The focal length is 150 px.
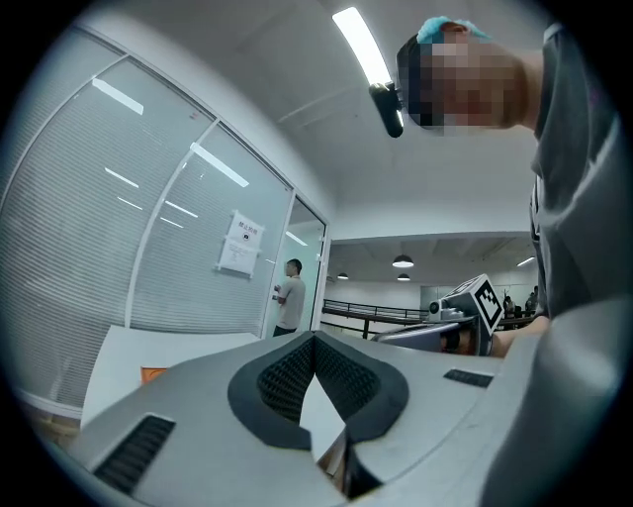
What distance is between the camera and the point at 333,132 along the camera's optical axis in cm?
194.7

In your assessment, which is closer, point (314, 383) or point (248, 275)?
point (314, 383)

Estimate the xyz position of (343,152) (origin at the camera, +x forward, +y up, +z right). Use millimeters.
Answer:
(2248, 1709, 460)

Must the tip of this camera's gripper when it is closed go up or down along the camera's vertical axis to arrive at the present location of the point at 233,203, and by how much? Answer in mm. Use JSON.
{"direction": "up", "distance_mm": 450}

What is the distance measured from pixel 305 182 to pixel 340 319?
16.968 ft

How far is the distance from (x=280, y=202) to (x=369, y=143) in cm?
178.8

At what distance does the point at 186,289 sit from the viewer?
780 mm

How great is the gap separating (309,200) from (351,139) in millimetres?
1280

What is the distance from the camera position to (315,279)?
2.15m

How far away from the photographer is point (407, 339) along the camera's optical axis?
0.14m

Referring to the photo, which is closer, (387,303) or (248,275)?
(248,275)

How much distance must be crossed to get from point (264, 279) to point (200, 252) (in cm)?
62.0

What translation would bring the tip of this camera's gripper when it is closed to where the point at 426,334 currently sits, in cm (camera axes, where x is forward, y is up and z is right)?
(2.6, -4.0, 11.8)

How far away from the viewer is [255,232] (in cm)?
125.5

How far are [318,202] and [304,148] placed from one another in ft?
2.71

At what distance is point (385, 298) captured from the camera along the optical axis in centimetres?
563.7

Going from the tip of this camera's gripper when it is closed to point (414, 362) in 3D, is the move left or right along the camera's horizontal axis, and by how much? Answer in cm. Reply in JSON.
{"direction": "right", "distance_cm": 3.5}

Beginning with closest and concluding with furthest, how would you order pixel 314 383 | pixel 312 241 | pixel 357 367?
1. pixel 357 367
2. pixel 314 383
3. pixel 312 241

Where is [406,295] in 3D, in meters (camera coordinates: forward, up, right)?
(5.326, -1.721, 3.602)

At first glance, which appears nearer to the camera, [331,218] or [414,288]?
[331,218]

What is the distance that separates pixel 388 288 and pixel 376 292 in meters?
0.52

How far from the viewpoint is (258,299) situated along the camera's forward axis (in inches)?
50.31

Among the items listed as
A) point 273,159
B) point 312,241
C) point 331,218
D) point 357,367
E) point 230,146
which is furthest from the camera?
point 331,218

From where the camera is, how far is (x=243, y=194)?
1.17 metres

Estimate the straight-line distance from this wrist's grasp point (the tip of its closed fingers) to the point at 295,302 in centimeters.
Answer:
175.8

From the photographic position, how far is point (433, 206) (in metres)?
1.71

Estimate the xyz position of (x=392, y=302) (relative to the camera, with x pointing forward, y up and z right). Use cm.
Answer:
(547.2, -200.9, 302.7)
